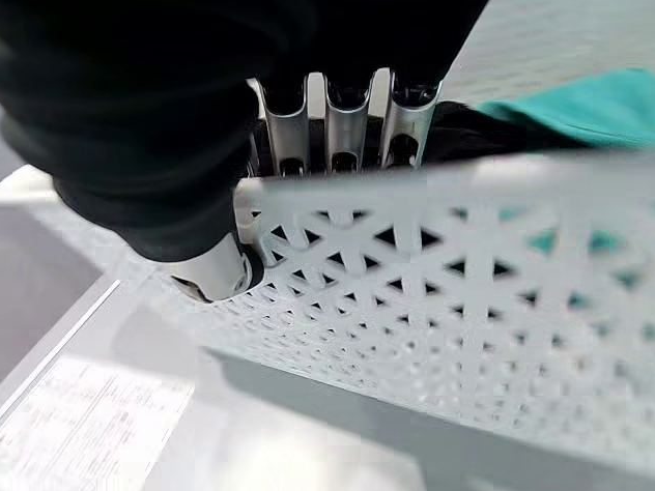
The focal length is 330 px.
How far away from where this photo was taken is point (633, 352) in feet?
0.320

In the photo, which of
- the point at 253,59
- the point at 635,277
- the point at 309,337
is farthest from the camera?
the point at 309,337

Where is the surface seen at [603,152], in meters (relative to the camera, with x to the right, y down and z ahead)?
(0.054, -0.018, 0.068)

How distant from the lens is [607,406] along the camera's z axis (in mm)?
119

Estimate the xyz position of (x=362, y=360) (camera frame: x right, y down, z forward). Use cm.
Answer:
(1.7, 5.6, 15.7)

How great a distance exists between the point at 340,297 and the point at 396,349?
0.125 feet

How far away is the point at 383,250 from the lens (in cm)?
9.9

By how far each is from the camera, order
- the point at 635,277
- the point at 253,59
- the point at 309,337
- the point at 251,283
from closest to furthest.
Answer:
the point at 253,59
the point at 635,277
the point at 251,283
the point at 309,337

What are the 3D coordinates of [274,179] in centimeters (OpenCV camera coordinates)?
(-1.6, -2.0, 9.9)

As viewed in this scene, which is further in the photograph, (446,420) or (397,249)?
(446,420)

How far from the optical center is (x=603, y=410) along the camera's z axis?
0.398ft

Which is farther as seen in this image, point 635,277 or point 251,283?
point 251,283

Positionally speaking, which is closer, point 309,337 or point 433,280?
point 433,280

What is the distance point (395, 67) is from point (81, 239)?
0.142m

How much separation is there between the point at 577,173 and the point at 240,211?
3.34 inches

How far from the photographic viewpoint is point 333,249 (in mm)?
106

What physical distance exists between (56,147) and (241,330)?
0.138 meters

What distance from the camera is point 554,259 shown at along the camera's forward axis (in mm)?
84

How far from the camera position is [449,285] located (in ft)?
0.336

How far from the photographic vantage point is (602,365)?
105 millimetres

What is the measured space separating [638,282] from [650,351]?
30mm

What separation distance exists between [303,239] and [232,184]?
1.26 inches

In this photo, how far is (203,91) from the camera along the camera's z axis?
5.7 cm
